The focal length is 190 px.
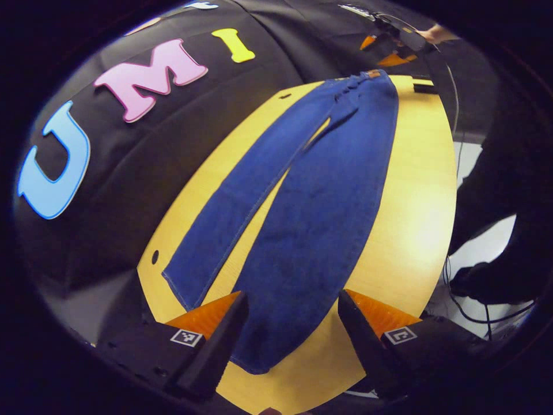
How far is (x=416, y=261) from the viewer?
5.86 inches

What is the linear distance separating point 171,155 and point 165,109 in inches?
6.91

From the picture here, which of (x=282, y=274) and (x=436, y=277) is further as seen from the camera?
(x=282, y=274)

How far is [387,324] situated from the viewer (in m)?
0.073

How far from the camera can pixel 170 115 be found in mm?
435

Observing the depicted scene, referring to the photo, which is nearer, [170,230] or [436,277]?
[436,277]

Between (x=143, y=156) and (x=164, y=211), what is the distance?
0.723 feet

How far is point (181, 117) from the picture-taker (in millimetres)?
467

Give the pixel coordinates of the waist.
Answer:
(369, 74)

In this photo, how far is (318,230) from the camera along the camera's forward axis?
0.770 feet

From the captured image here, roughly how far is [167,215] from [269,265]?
1.491 ft

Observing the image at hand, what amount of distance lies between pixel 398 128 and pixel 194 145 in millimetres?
581

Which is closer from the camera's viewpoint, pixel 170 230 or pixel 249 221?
pixel 249 221

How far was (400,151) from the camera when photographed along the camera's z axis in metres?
0.233

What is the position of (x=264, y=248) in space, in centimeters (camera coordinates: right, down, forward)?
(-1.9, 6.9, 26.6)

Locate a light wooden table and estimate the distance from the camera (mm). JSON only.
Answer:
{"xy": [412, 230], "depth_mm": 169}

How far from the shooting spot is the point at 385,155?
0.242m

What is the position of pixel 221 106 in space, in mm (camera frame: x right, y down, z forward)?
(-208, -418, 558)

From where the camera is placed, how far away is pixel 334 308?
167 millimetres
